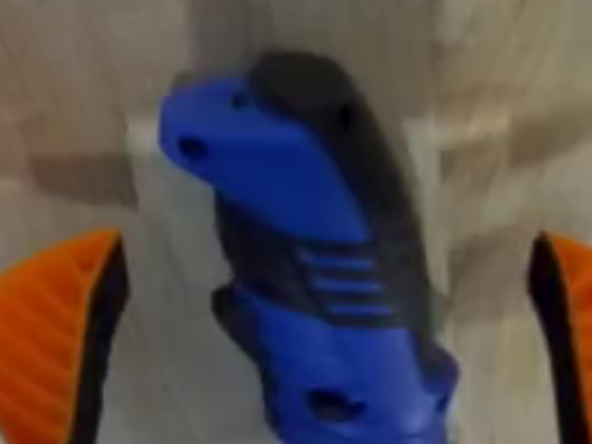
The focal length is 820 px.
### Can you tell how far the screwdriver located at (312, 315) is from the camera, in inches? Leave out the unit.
8

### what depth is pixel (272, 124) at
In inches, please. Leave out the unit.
8

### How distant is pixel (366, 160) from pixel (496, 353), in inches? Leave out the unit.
4

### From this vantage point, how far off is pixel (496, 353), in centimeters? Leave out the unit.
27

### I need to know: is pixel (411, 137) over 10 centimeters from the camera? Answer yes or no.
Yes.

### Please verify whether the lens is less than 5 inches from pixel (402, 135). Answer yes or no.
No.

